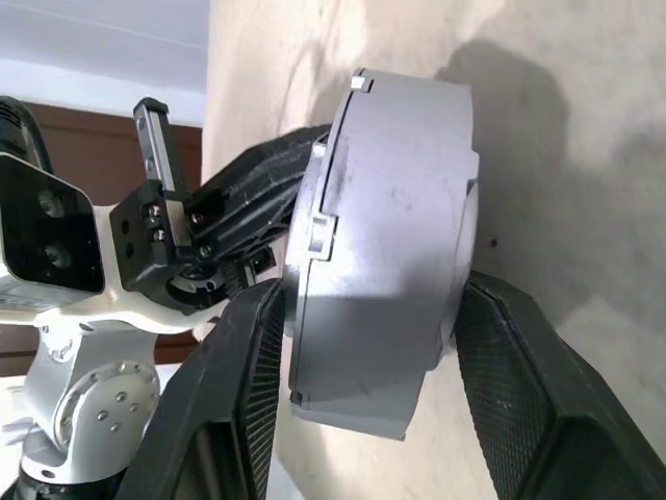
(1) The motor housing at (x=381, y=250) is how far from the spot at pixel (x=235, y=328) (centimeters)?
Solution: 3.1cm
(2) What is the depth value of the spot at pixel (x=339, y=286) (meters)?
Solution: 0.084m
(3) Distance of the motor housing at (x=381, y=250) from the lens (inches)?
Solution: 3.2in
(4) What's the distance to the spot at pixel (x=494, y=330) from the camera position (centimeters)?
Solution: 7.3cm
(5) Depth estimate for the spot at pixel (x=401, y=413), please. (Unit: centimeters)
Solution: 9.3cm
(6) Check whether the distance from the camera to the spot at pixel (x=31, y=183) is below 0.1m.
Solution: no
